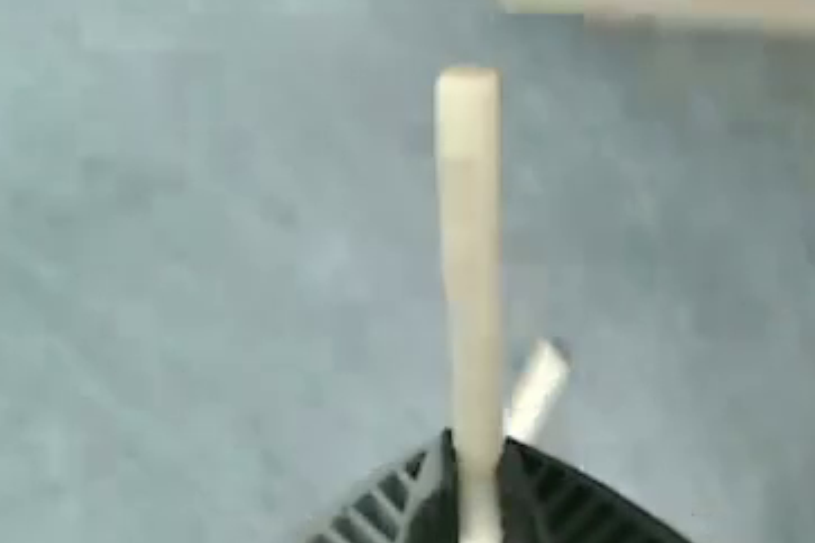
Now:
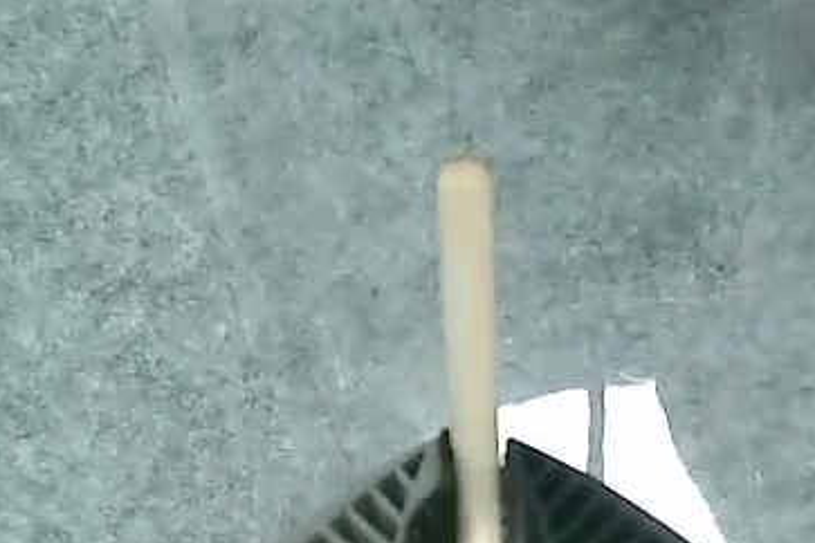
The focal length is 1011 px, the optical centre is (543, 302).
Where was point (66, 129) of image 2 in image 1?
out of view
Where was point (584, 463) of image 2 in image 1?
out of view
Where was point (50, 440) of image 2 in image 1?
out of view
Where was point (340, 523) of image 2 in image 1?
on the gripper
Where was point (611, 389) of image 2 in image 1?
out of view
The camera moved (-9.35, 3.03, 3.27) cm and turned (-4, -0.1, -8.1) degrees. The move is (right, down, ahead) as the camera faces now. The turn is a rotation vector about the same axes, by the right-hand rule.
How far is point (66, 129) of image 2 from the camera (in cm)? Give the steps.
Match in image 1: out of view, so can't triangulate
Depth by eye ≈ 22.1 cm
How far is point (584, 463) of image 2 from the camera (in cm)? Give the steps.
Match in image 1: out of view, so can't triangulate
Depth by eye ≈ 22.5 cm
